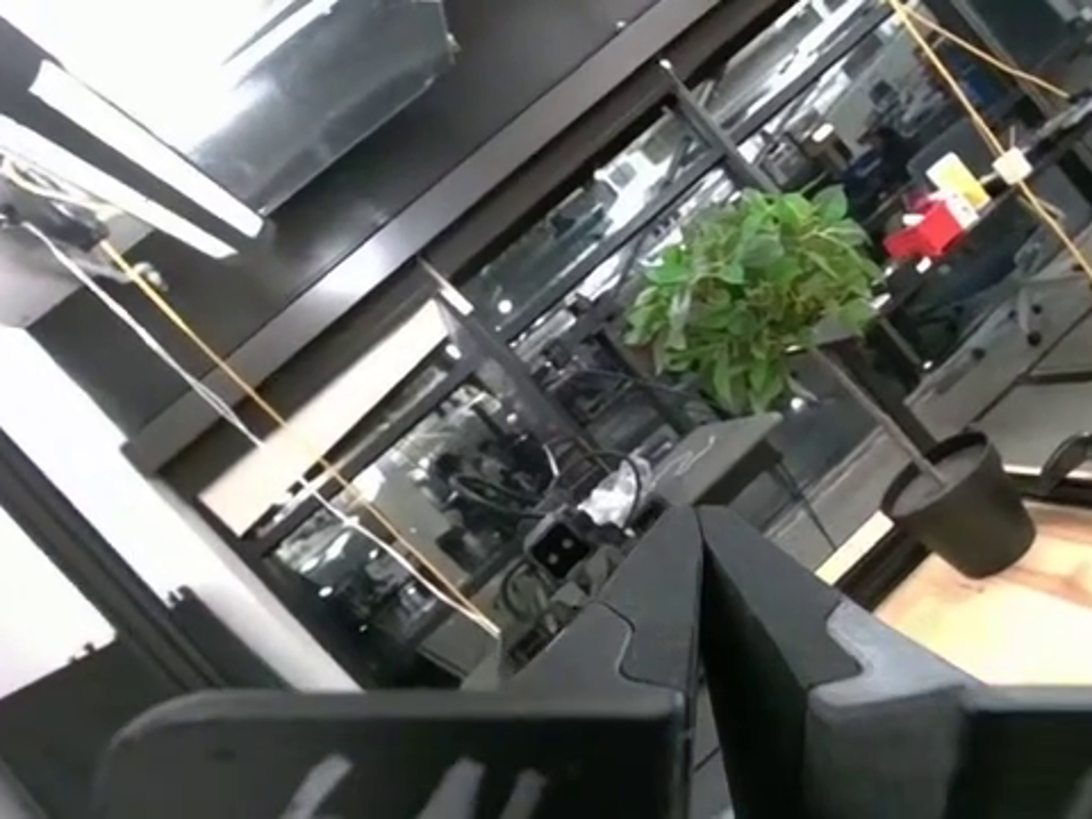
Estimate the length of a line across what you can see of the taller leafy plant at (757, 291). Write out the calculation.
True size ≈ 21.2 cm
Edges: (666, 369), (847, 216)
Size in the image = sqrt((847 - 666)^2 + (369 - 216)^2) = 237 px
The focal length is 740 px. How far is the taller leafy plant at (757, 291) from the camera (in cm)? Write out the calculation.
Depth = focal length * true size / size in the image = 740 * 21.2 / 237 = 66.2 cm
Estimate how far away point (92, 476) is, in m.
3.355
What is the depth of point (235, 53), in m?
2.427
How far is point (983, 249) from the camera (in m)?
3.689
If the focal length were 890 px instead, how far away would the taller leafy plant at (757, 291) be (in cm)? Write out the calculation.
Depth = focal length * true size / size in the image = 890 * 21.2 / 237 = 79.6 cm
